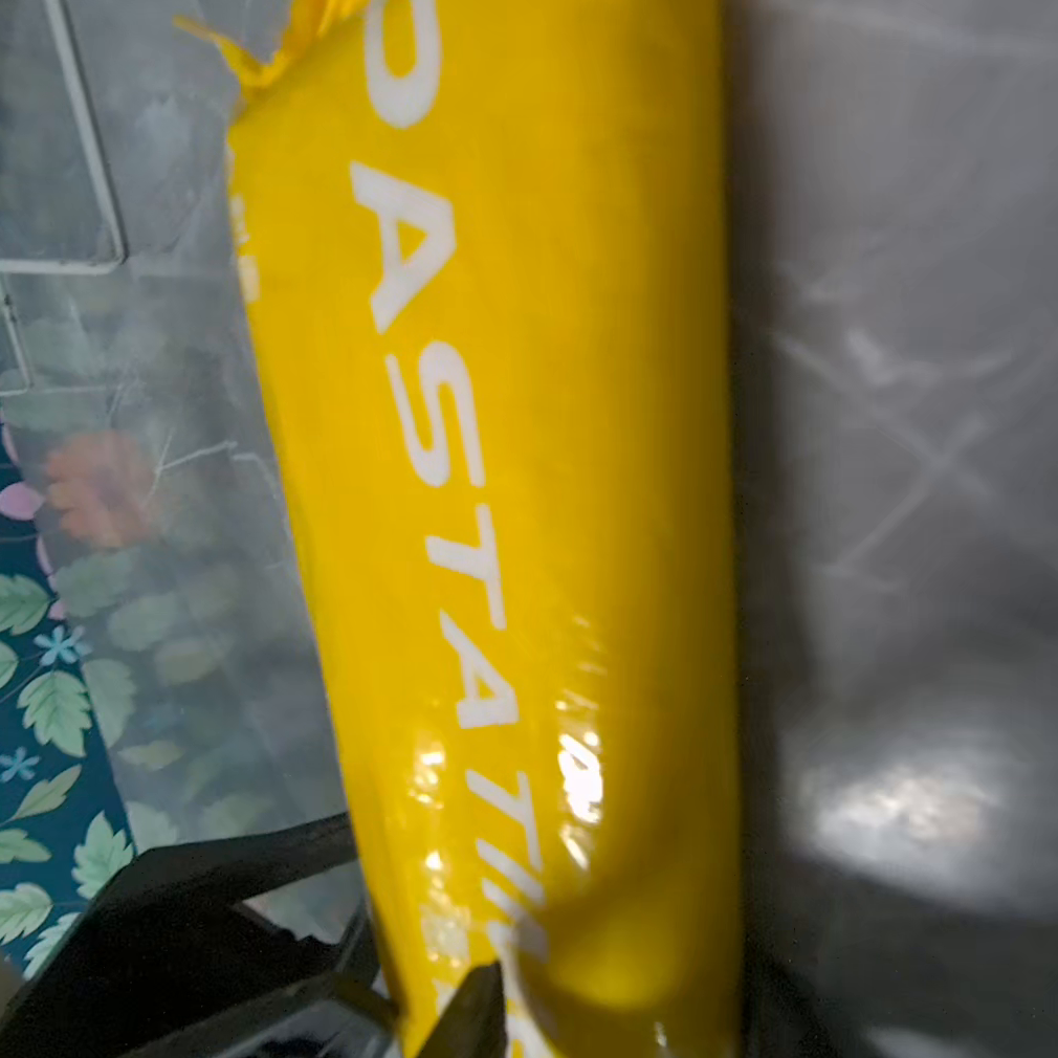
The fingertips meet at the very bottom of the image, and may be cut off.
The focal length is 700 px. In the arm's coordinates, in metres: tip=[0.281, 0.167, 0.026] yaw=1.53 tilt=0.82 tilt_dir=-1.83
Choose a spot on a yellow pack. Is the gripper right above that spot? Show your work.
Yellow pack: at (480, 234)
Going straight down, the gripper lands at: (613, 999)
Gap right in the image ≈ -0.007 m
Gap up in the image ≈ 0.087 m
Image right, in the arm's axes = (cos(yaw), sin(yaw)) = (cos(1.53), sin(1.53)) = (0.041, 0.999)
Image up, in the arm's axes = (-sin(yaw), cos(yaw)) = (-0.999, 0.041)
Move = gap right * image right + gap up * image up = -0.007 * (0.041, 0.999) + 0.087 * (-0.999, 0.041) = (-0.087, -0.003) m
Goal = tip + move = (0.281, 0.167) + (-0.087, -0.003) = (0.194, 0.164) m
Length of the move = sqrt((-0.087)^2 + (-0.003)^2) = 0.087 m
Lined up (within 0.02 m)? 0.087 >= 0.02, so no
